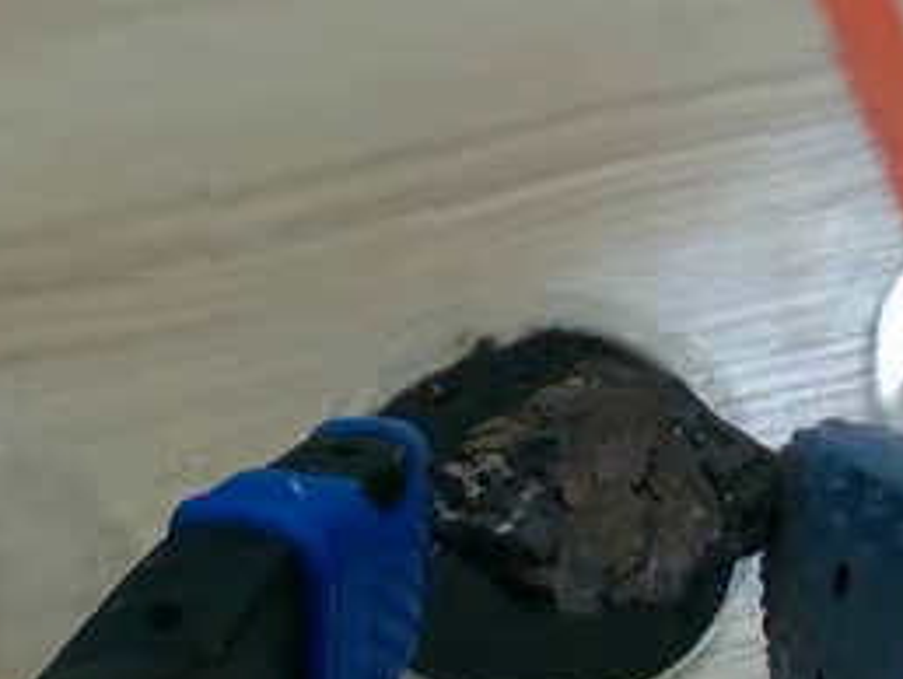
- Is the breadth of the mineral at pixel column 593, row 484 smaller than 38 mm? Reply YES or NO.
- YES
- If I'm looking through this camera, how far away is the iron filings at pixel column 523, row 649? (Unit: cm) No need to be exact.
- I'd say 27 cm.
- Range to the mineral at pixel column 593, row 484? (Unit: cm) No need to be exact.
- Approximately 14 cm.
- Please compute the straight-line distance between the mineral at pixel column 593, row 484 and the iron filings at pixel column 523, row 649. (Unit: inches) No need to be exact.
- Looks like 5 in.
